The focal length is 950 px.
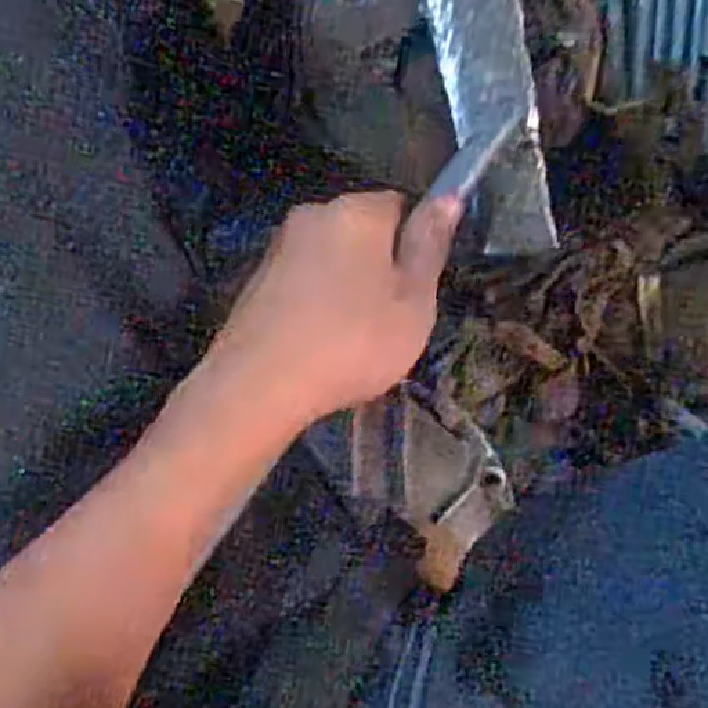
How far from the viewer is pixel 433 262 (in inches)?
15.12

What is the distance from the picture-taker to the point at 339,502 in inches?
16.19

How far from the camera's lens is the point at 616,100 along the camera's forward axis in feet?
2.524

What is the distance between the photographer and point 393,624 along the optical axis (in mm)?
383

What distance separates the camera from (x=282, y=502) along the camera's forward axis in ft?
1.321

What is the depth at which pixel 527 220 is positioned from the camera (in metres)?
0.450

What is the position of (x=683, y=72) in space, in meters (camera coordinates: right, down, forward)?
(0.271, -0.232, 0.767)

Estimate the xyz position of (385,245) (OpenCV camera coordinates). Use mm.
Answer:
(13, -44, 376)

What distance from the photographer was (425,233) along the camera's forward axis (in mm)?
385

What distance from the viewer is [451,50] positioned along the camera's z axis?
1.461 ft

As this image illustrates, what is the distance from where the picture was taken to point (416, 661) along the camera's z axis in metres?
0.374
